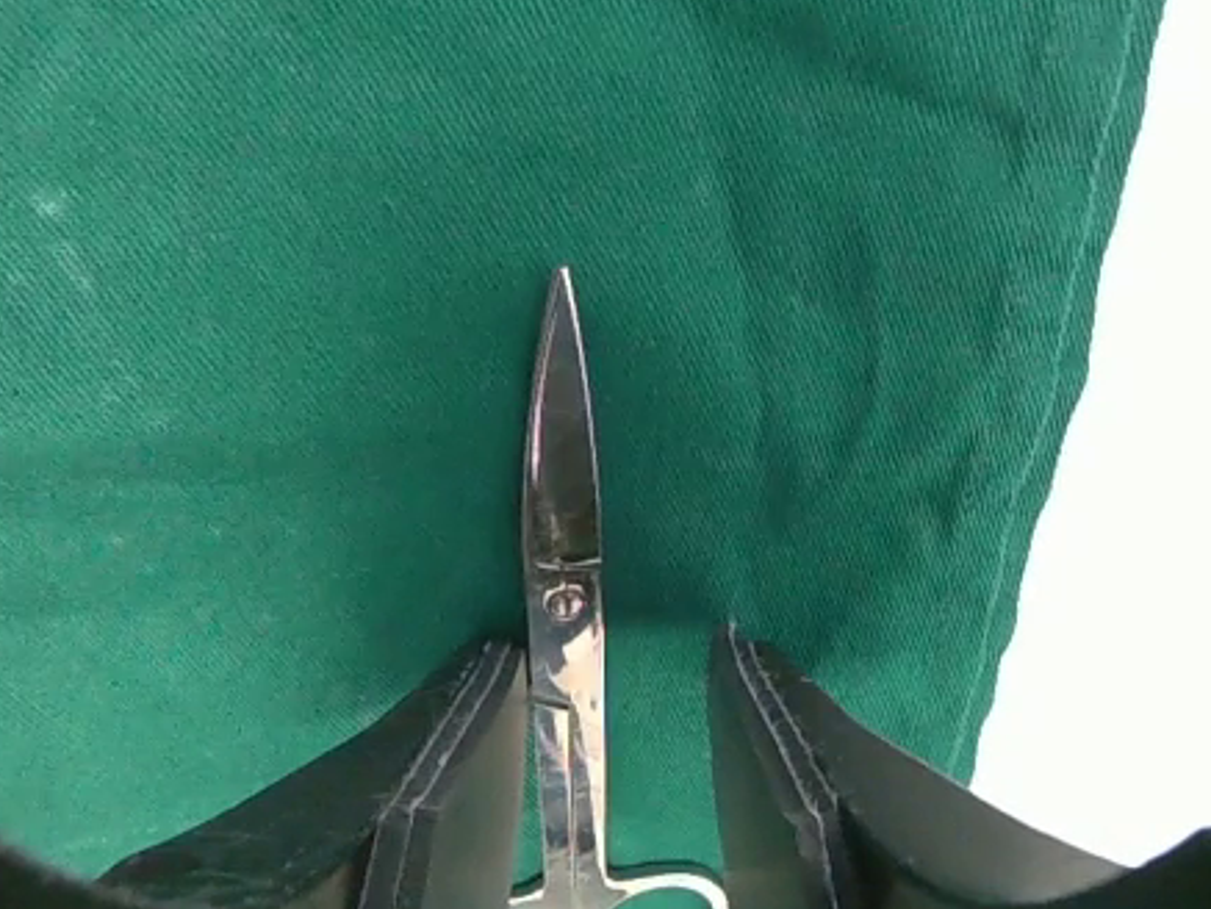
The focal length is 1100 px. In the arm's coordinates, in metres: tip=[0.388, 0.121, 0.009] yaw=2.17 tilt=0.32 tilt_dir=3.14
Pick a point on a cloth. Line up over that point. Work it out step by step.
Cloth: at (170, 178)
Where the gripper would land: (596, 646)
Gap right in the picture ≈ -0.041 m
Gap up in the picture ≈ 0.067 m
Picture right, in the arm's axes = (cos(yaw), sin(yaw)) = (cos(2.17), sin(2.17)) = (-0.564, 0.826)
Picture up, in the arm's axes = (-sin(yaw), cos(yaw)) = (-0.826, -0.564)
Move = gap right × picture right + gap up × picture up = -0.041 × (-0.564, 0.826) + 0.067 × (-0.826, -0.564) = (-0.032, -0.072) m
New position = tip + move = (0.388, 0.121) + (-0.032, -0.072) = (0.356, 0.049) m
Length of the move = √((-0.032)² + (-0.072)²) = 0.079 m
Lined up to begin with (within 0.02 m)? 0.079 ≥ 0.02, so no
